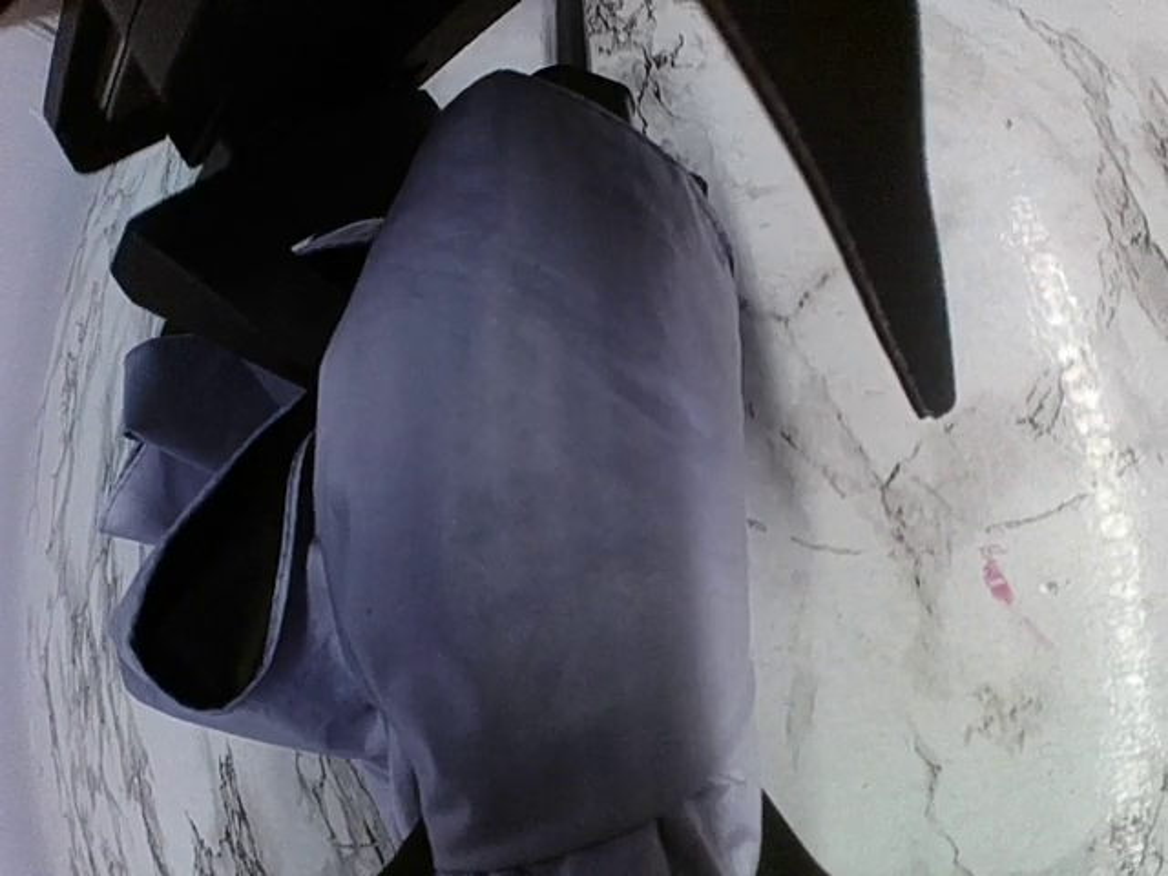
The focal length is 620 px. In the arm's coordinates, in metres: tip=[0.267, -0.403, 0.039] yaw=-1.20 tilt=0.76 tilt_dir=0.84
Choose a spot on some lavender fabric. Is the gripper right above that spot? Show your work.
Lavender fabric: pixel (468, 588)
Where the gripper would land: (601, 771)
Gap right in the image ≈ 0.007 m, after correcting for the viewing angle (in raw pixels, the point is left of the landing spot)
Gap up in the image ≈ 0.032 m
Image right, in the arm's axes = (cos(yaw), sin(yaw)) = (cos(-1.20), sin(-1.20)) = (0.362, -0.932)
Image up, in the arm's axes = (-sin(yaw), cos(yaw)) = (0.932, 0.362)
Move = gap right × image right + gap up × image up = 0.007 × (0.362, -0.932) + 0.032 × (0.932, 0.362) = (0.032, 0.005) m
Goal = tip + move = (0.267, -0.403) + (0.032, 0.005) = (0.299, -0.398) m
Distance to move = √(0.032² + 0.005²) = 0.032 m
Lined up (within 0.02 m)? 0.032 ≥ 0.02, so no
